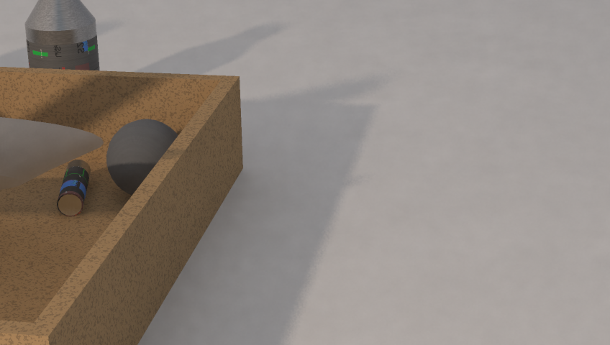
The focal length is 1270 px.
closer to camera (the spot at (585, 122) vs the ball at (137, 152)):
the ball at (137, 152)
closer to camera (the spot at (214, 10) vs the battery at (73, 187)):
the battery at (73, 187)
closer to camera (the spot at (39, 212) vs the spot at (5, 170)):
the spot at (5, 170)
closer to camera (the spot at (66, 291) vs the spot at (235, 157)):
the spot at (66, 291)
distance from camera to the spot at (133, 207):
73.6 cm
measured distance the ball at (137, 152) to the battery at (73, 187):
5.3 cm
